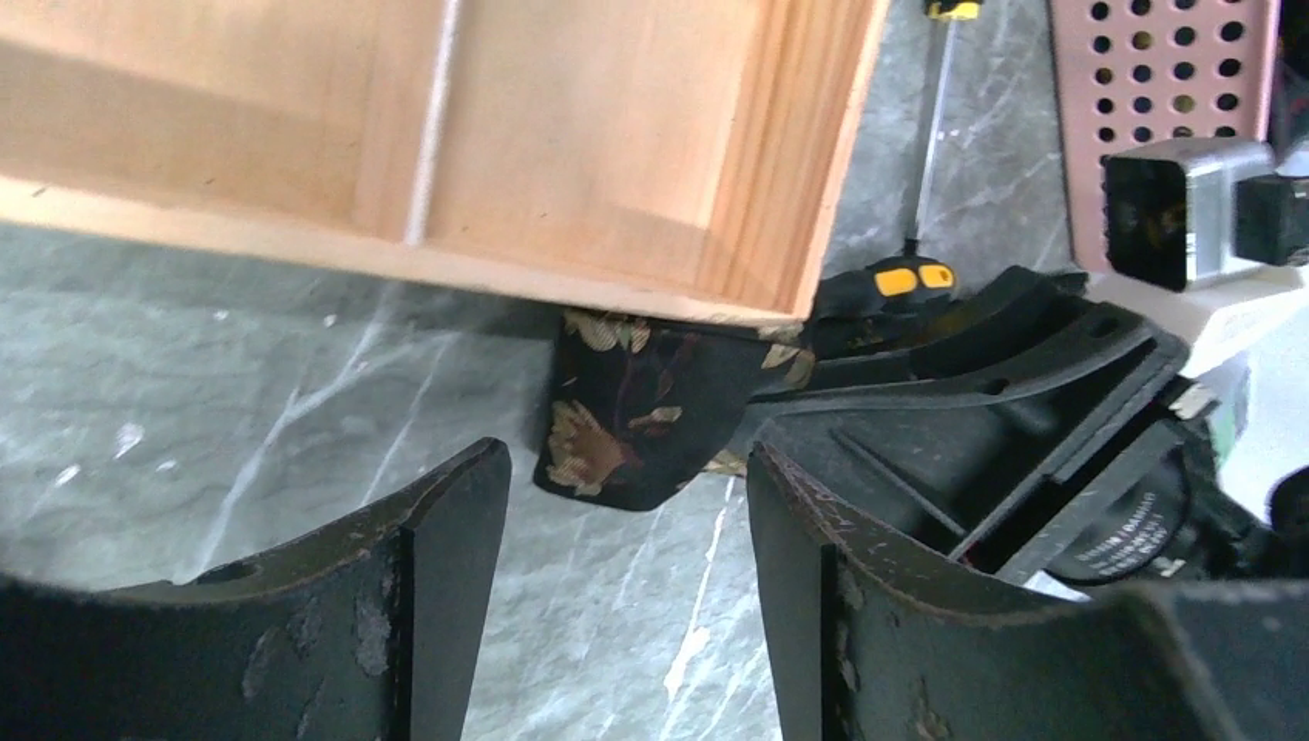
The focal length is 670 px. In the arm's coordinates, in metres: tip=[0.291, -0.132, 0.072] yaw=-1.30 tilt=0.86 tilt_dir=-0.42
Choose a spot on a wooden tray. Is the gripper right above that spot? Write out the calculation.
Wooden tray: pixel (556, 150)
Where the gripper would land: (507, 387)
Gap right in the picture ≈ 0.014 m
Gap up in the picture ≈ 0.067 m
Picture right, in the arm's axes = (cos(yaw), sin(yaw)) = (cos(-1.30), sin(-1.30)) = (0.267, -0.964)
Picture up, in the arm's axes = (-sin(yaw), cos(yaw)) = (0.964, 0.267)
Move = gap right * picture right + gap up * picture up = 0.014 * (0.267, -0.964) + 0.067 * (0.964, 0.267) = (0.068, 0.004) m
Target = tip + move = (0.291, -0.132) + (0.068, 0.004) = (0.359, -0.128) m
Length of the move = sqrt(0.068^2 + 0.004^2) = 0.068 m
Lined up (within 0.02 m)? 0.068 >= 0.02, so no
